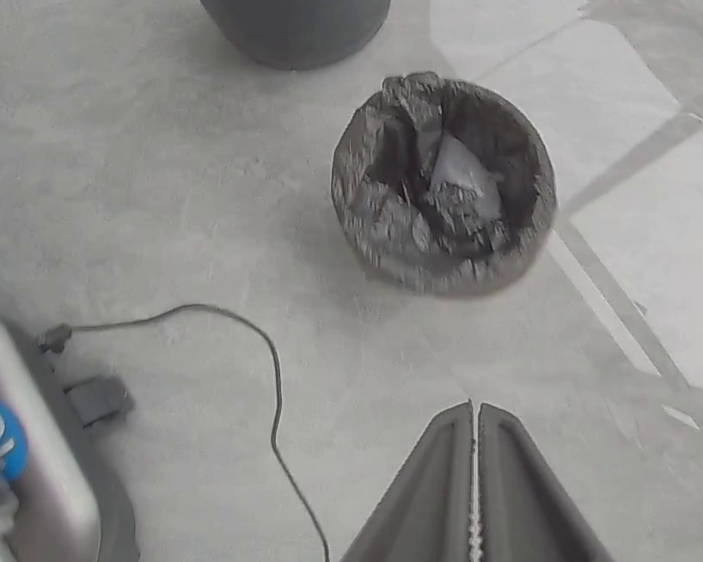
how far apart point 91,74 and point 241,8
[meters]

The distance separating point 91,74 and point 241,8 is roughly 0.464 m.

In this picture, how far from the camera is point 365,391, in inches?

Relative to the camera, point 365,391 sits at a depth of 27.2 in.

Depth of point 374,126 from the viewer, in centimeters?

The camera is separated from point 374,126 by 44.9 cm.

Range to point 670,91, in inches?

Point 670,91 sits 24.3 in from the camera.

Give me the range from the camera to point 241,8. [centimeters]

The estimated depth of point 241,8 from the camera is 54.3 cm.

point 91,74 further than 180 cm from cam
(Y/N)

N

